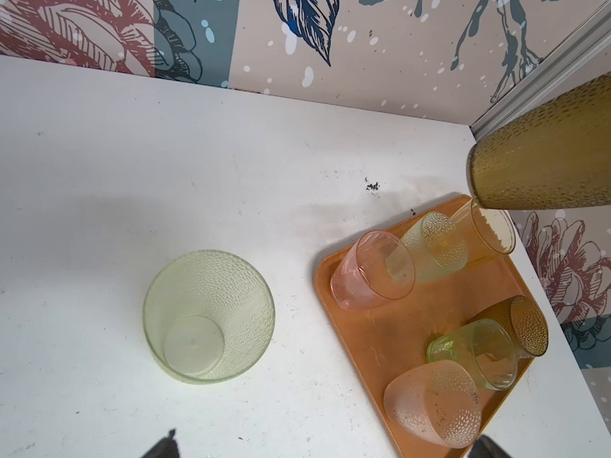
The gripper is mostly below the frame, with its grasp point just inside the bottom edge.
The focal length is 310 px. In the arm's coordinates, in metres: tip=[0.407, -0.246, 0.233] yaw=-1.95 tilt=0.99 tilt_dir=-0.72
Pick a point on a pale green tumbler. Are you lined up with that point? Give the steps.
Pale green tumbler: pixel (209, 316)
Where the gripper would land if lowered straight down: (204, 440)
Offset right in the picture ≈ -0.011 m
Offset up in the picture ≈ 0.099 m
Picture right, in the arm's axes = (cos(yaw), sin(yaw)) = (cos(-1.95), sin(-1.95)) = (-0.370, -0.929)
Picture up, in the arm's axes = (-sin(yaw), cos(yaw)) = (0.929, -0.370)
Move = offset right · picture right + offset up · picture up = -0.011 · (-0.370, -0.929) + 0.099 · (0.929, -0.370) = (0.096, -0.026) m
New position = tip + move = (0.407, -0.246) + (0.096, -0.026) = (0.503, -0.272) m
Distance to move = √(0.096² + (-0.026)²) = 0.099 m
Lined up (within 0.02 m)? 0.099 ≥ 0.02, so no
